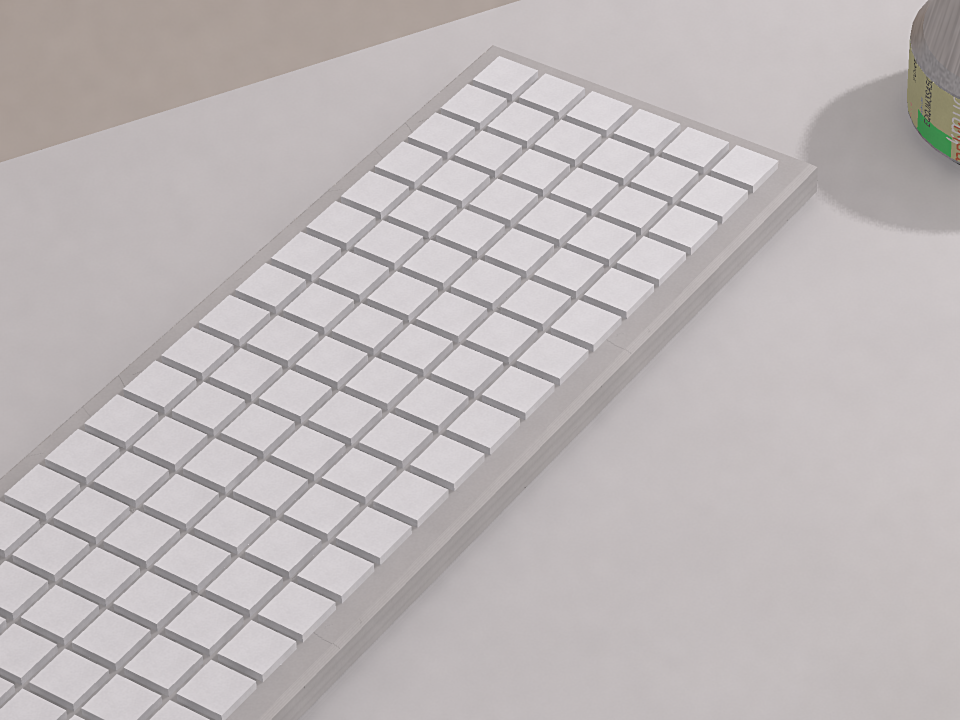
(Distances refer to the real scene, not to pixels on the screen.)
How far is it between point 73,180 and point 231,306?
0.109 m

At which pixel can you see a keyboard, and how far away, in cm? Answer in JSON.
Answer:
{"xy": [366, 397], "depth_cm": 115.6}

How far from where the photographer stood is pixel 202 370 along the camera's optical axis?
116.7 cm

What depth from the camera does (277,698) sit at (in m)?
1.062

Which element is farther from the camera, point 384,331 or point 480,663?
point 384,331

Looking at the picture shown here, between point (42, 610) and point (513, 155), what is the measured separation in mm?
252

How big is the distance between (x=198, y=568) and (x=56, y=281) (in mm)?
166

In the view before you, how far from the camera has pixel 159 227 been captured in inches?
49.20

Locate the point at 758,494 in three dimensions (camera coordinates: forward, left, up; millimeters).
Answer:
(1141, -84, -41)

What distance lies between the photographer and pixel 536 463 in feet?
3.752

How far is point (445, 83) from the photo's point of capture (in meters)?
1.306

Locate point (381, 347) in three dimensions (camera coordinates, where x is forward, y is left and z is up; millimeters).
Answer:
(1177, 31, 4)

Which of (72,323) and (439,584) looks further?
(72,323)

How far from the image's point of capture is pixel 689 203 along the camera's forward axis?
1223 mm

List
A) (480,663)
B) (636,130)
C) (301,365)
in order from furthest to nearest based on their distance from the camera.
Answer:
1. (636,130)
2. (301,365)
3. (480,663)

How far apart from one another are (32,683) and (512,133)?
0.943 feet

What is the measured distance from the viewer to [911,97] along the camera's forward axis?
1269mm

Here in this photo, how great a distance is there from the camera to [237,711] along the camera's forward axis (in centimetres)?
105.8
